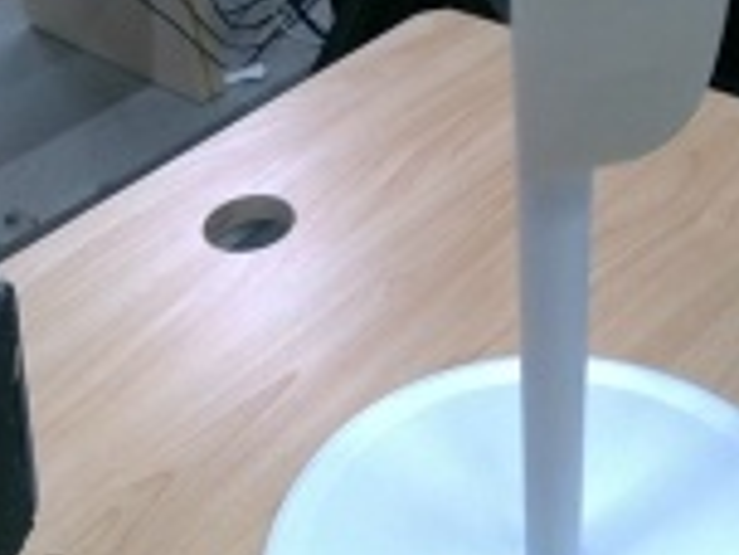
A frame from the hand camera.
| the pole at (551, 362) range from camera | 29.9 cm |
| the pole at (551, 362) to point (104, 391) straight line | 25.0 cm |
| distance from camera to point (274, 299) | 51.4 cm |
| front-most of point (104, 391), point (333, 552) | Point (333, 552) |
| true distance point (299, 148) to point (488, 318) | 18.5 cm |
